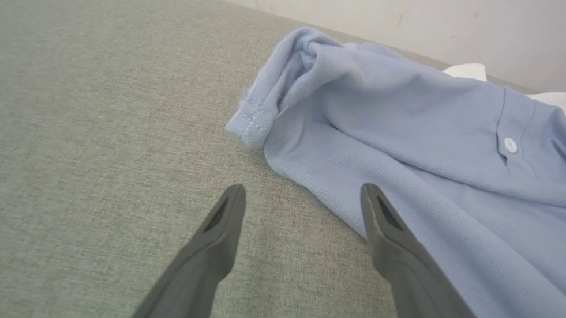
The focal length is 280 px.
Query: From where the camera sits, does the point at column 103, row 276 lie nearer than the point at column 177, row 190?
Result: yes
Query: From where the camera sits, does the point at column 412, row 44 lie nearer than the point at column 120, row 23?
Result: no
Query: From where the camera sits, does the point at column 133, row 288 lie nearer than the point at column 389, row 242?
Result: no
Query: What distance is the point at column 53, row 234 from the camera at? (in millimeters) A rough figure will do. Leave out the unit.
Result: 138
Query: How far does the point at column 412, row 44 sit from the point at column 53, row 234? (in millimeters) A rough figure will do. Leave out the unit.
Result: 580
